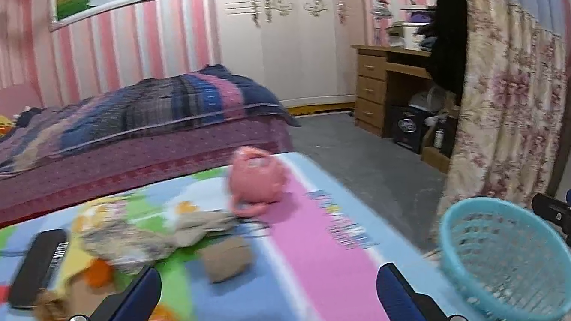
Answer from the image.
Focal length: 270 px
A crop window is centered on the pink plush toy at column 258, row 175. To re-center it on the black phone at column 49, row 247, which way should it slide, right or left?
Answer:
left
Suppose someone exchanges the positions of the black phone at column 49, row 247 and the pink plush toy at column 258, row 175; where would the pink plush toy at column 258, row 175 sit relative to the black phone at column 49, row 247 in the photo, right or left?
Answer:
left
